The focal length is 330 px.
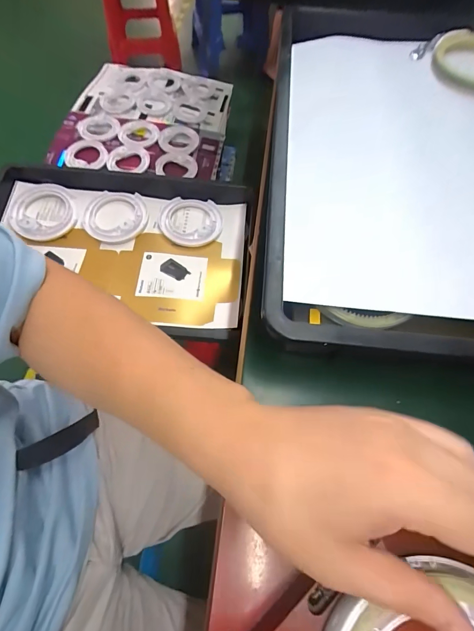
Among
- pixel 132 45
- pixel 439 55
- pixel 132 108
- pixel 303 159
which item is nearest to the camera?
pixel 439 55

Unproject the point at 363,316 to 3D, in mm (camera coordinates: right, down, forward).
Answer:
(118, 1, 311)

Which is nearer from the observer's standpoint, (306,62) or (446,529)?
(446,529)

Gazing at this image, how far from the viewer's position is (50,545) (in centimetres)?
34.6

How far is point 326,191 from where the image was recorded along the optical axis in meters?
0.670

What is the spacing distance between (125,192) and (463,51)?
634mm

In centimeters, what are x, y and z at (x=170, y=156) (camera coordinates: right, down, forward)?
(-21.7, -51.6, 108.4)

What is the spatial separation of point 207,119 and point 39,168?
804 millimetres

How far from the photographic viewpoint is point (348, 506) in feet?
0.473

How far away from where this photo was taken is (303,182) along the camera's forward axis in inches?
26.09

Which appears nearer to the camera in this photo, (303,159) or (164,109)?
(303,159)

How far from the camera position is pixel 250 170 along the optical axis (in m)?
1.542

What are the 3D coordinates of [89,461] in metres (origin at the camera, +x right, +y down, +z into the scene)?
(-0.180, 0.178, 0.411)

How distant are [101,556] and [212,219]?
23.37 inches

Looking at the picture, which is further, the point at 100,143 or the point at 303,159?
the point at 100,143

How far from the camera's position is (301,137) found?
22.43 inches

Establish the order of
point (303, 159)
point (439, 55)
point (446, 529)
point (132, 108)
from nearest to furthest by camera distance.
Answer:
1. point (446, 529)
2. point (439, 55)
3. point (303, 159)
4. point (132, 108)

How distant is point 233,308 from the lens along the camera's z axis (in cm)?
62.0

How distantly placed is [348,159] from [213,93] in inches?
38.27

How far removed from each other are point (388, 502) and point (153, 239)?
647 mm

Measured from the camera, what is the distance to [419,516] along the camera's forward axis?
0.454 ft

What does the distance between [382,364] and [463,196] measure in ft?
1.701

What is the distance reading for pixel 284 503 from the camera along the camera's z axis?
15.7 cm
